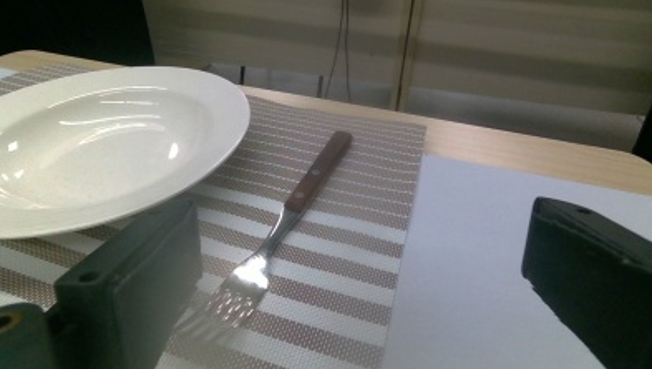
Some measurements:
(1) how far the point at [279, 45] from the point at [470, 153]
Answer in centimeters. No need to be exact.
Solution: ~121 cm
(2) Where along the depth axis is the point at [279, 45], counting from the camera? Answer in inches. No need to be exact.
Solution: ~55 in
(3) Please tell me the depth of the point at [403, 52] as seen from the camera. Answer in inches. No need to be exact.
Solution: ~52 in
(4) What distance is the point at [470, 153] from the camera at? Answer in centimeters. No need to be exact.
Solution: ~33 cm
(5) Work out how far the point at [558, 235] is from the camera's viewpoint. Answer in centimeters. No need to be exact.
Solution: ~8 cm
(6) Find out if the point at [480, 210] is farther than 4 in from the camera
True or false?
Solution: true
